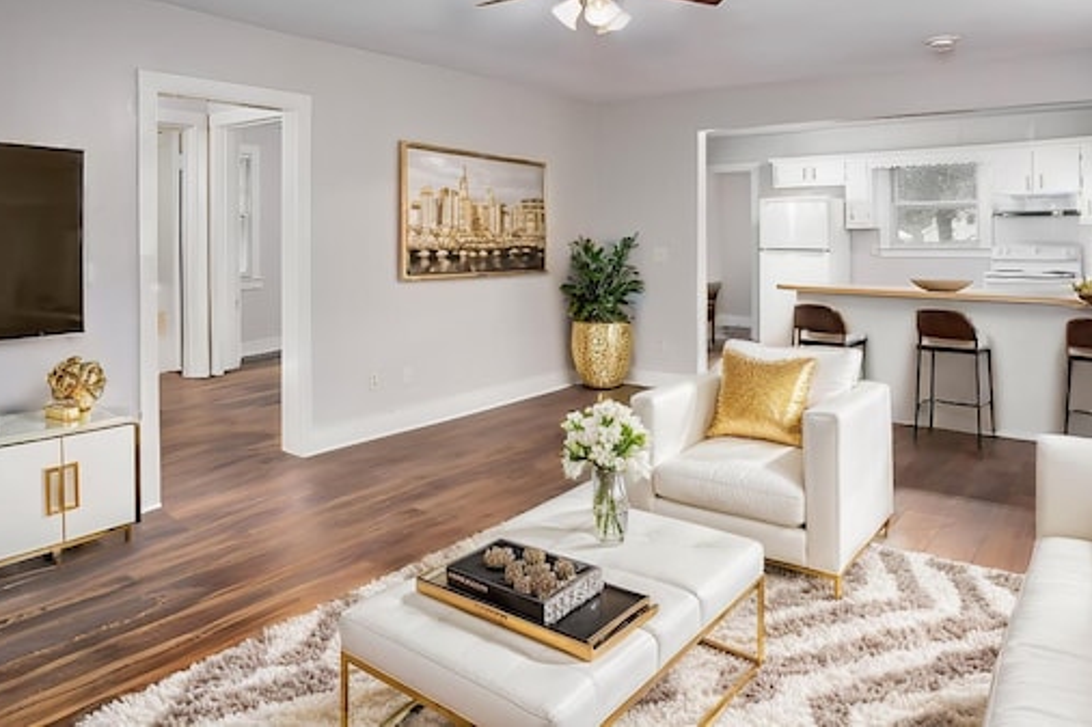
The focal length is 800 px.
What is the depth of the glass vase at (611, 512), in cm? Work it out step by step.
Edge pixels: (611, 469), (611, 545)
Real size ≈ 22.8 cm
Apparent size = 545 − 469 = 76 px
Distance = focal length × real size ÷ apparent size = 800 × 22.8 ÷ 76 = 240.0 cm
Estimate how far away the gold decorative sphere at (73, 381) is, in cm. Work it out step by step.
Edge pixels: (46, 383), (107, 383)
Real size ≈ 26.1 cm
Apparent size = 107 − 46 = 61 px
Distance = focal length × real size ÷ apparent size = 800 × 26.1 ÷ 61 = 342.3 cm
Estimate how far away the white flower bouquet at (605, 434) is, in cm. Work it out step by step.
Edge pixels: (562, 439), (650, 440)
Real size ≈ 26.3 cm
Apparent size = √((650 − 562)² + (440 − 439)²) = 88 px
Distance = focal length × real size ÷ apparent size = 800 × 26.3 ÷ 88 = 239.1 cm
